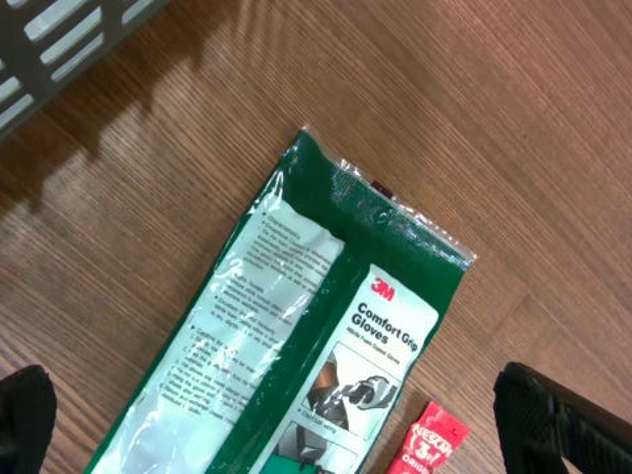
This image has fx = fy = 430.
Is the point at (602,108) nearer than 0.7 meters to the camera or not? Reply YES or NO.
YES
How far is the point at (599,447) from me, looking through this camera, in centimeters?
The point at (599,447) sits about 6.8 centimeters away.
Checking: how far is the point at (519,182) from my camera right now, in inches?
11.6 inches.
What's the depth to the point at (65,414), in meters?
It's roughly 0.199 meters from the lens.
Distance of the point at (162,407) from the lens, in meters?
Maybe 0.201 meters.
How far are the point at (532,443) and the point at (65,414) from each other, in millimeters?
Approximately 207 millimeters.
